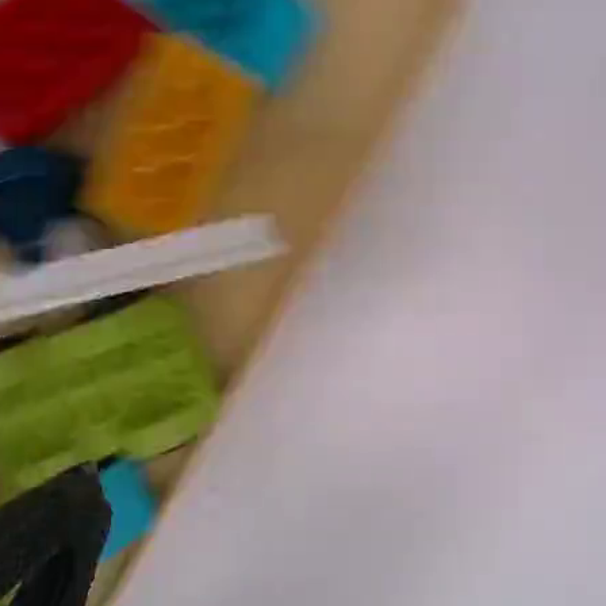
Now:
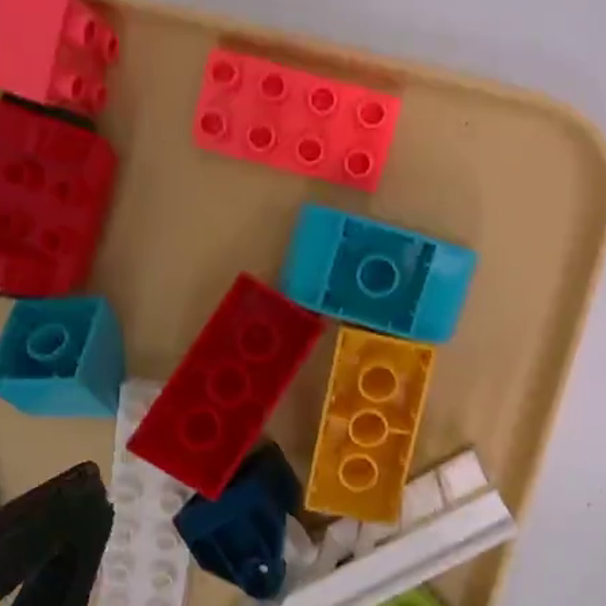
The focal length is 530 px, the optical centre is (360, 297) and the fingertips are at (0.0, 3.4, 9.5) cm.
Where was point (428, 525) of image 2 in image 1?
[191, 230]
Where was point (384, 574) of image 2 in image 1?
[145, 264]
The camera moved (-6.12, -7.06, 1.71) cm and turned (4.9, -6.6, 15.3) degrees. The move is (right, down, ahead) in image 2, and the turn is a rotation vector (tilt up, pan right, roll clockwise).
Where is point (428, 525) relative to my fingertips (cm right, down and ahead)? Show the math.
Match in image 1: (191, 230)
Lens distortion: small
Corrected for the turn = (191, 230) rotated by (-4.9, 6.6, -15.3) degrees = (251, 314)
Disparity in y = 314 − 525 = -211 px
Pixels from centre = 314 − 297 = 17 px
Depth = (focal length × move down − pixels from centre × move ahead) ÷ disparity = (530 × (-7.06) − 17 × 1.71) ÷ (-211) = (-3741.8 − 29.07) ÷ (-211) = -3770.87 ÷ (-211) = 17.9 cm
Right of the camera = (x − centre x) × depth ÷ focal length = (428 − 360) × 17.9 ÷ 530 = 2.3 cm
Down from the camera = (y − centre y) × depth ÷ focal length = (525 − 297) × 17.9 ÷ 530 = 7.7 cm
From the fingertips = (right, down, depth) − fingertips = (2.3, 7.7, 17.9) − (0.0, 3.4, 9.5) = (2.3, 4.3, 8.4) cm
Between the fingers? no
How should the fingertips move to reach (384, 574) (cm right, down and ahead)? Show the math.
Match in image 1: (145, 264)
Lens distortion: small
Corrected for the turn = (145, 264) rotated by (-4.9, 6.6, -15.3) degrees = (217, 357)
Disparity in y = 357 − 574 = -217 px
Pixels from centre = 357 − 297 = 60 px
Depth = (focal length × move down − pixels from centre × move ahead) ÷ disparity = (530 × (-7.06) − 60 × 1.71) ÷ (-217) = (-3741.8 − 102.6) ÷ (-217) = -3844.4 ÷ (-217) = 17.7 cm
Right of the camera = (x − centre x) × depth ÷ focal length = (384 − 360) × 17.7 ÷ 530 = 0.8 cm
Down from the camera = (y − centre y) × depth ÷ focal length = (574 − 297) × 17.7 ÷ 530 = 9.3 cm
From the fingertips = (right, down, depth) − fingertips = (0.8, 9.3, 17.7) − (0.0, 3.4, 9.5) = (0.8, 5.9, 8.2) cm
Between the fingers? no
